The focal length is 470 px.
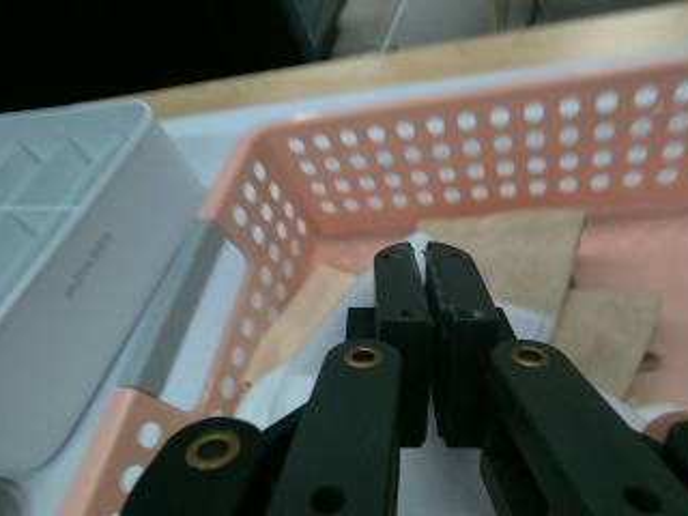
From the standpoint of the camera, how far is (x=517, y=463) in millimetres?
72

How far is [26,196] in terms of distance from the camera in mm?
365

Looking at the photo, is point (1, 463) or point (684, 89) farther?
point (1, 463)

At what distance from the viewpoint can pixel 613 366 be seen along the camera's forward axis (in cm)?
17.2

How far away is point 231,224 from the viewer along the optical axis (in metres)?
0.228

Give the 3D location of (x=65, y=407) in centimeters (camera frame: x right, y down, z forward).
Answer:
(-15.4, 8.3, 27.1)

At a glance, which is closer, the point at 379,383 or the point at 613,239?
the point at 379,383

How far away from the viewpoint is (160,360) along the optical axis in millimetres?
185

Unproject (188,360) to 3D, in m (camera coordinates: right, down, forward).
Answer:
(-0.091, 0.060, 0.284)

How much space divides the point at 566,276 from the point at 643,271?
0.061m

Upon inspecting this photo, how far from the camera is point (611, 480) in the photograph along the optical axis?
0.160ft

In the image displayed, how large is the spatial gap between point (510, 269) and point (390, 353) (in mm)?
127

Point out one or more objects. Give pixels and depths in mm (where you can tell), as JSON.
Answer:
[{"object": "pink perforated basket", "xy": [572, 119], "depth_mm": 201}, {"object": "pale grey compartment tray", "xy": [35, 291], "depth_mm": 249}, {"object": "white cloth", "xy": [282, 388]}]

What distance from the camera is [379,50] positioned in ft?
5.686

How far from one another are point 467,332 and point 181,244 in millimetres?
299

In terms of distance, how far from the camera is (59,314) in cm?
26.2

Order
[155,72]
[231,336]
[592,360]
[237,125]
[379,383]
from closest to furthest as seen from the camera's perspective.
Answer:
[379,383], [592,360], [231,336], [237,125], [155,72]

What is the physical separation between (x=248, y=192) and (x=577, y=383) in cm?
20.9
